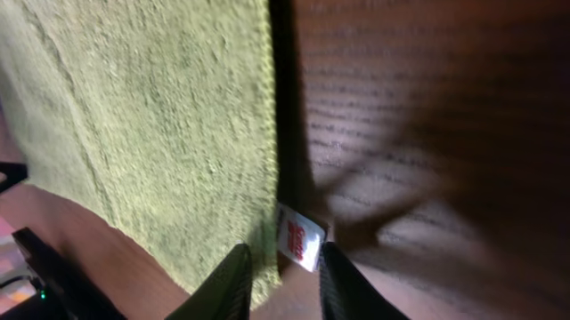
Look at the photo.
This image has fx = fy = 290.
Q: If the gripper has to get closer to the cloth at x=137, y=79, which way should it move vertically in the image, down or up?
[A] down [B] up
A: B
Q: Which sideways move, left or right, gets the gripper away from the cloth at x=137, y=79?
[A] left [B] right
A: B
Q: in the photo, does the cloth at x=137, y=79 have to go down or up to get to the tiny white tag?
[A] up [B] down
A: B
Q: left or right: which way does the cloth at x=137, y=79 go to reach the tiny white tag?
[A] right [B] left
A: A
